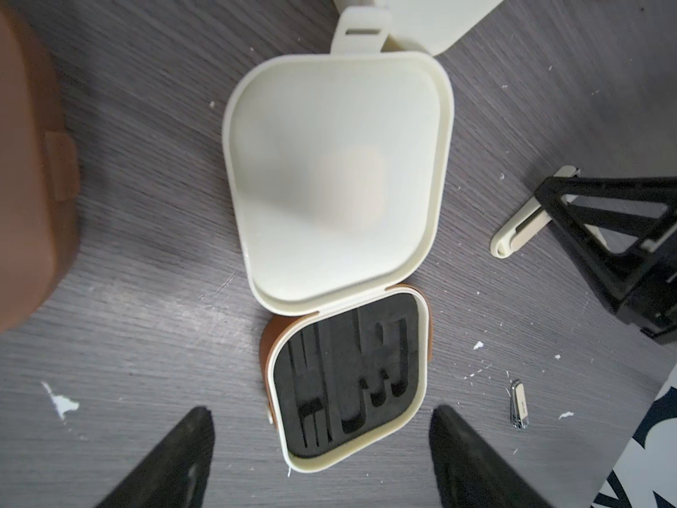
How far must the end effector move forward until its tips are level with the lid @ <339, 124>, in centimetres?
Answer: Around 7.0 cm
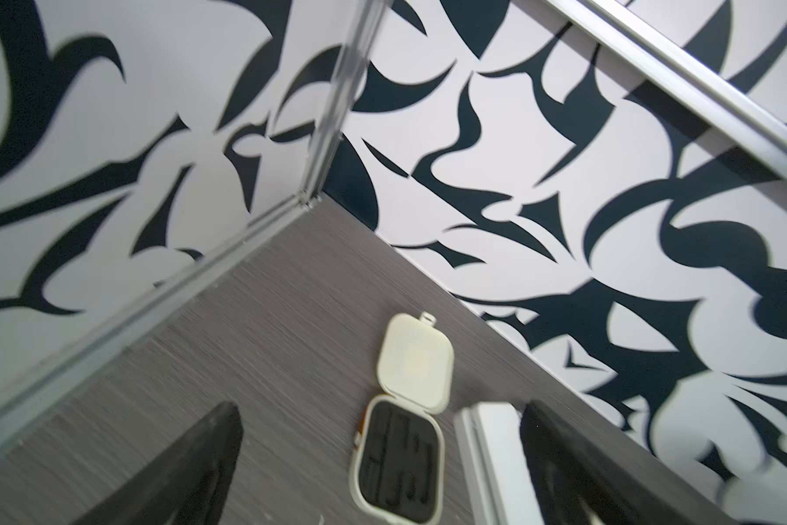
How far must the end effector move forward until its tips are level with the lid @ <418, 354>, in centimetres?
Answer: Around 24.2 cm
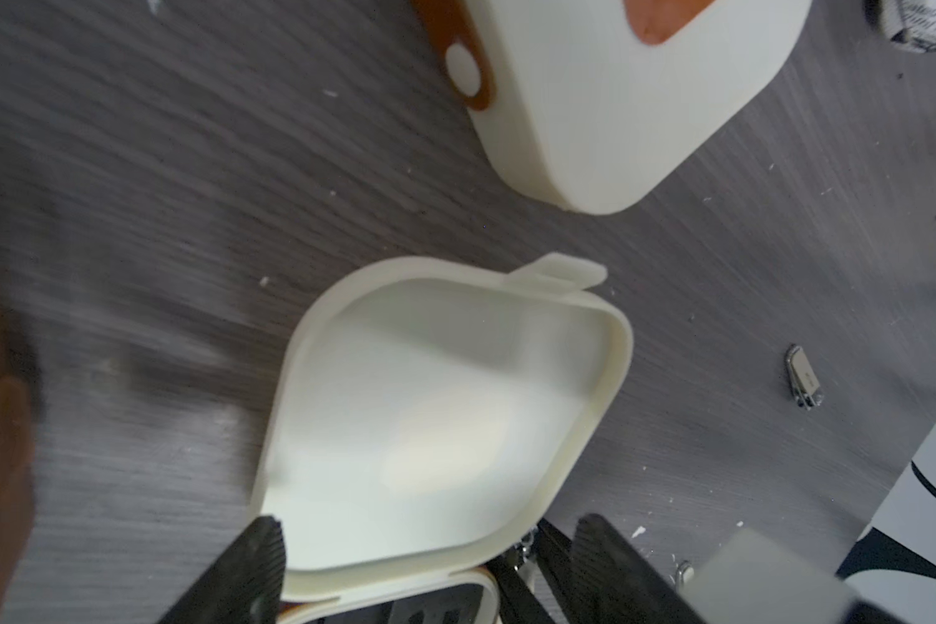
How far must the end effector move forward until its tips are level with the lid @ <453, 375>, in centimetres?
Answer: Around 3.6 cm
